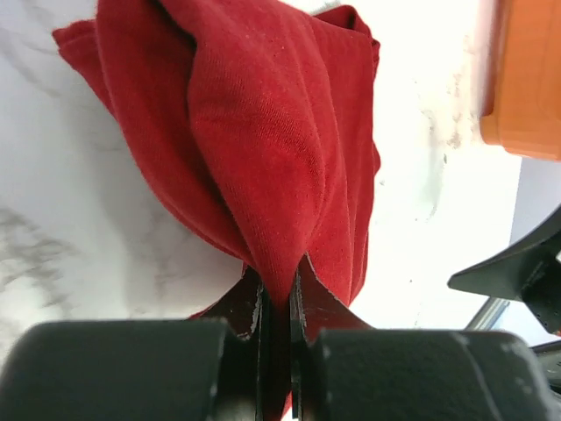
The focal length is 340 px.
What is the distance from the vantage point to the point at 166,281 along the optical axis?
0.200 m

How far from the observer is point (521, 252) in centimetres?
29.2

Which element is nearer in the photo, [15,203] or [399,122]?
[15,203]

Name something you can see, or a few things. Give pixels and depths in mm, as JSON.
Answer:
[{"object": "dark red t-shirt", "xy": [264, 132], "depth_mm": 112}]

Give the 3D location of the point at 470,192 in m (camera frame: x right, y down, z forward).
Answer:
(0.253, -0.027, 0.468)

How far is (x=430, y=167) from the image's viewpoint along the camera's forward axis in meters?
0.375

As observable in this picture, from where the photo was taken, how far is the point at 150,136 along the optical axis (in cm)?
11.1

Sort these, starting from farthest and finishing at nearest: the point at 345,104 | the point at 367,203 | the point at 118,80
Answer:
1. the point at 367,203
2. the point at 345,104
3. the point at 118,80

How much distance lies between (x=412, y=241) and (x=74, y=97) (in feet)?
1.145

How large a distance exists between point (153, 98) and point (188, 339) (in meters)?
0.099

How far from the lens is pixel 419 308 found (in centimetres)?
45.5

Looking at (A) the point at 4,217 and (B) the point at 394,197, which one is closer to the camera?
(A) the point at 4,217

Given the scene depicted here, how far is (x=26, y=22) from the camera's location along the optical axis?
5.18 inches

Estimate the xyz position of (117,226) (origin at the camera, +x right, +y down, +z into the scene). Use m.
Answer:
(-0.085, 0.008, 0.173)

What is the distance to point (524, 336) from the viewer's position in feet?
2.575

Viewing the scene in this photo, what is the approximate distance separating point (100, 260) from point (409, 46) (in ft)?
0.948

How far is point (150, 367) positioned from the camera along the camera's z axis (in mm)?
31

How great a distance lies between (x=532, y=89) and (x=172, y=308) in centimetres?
42.4
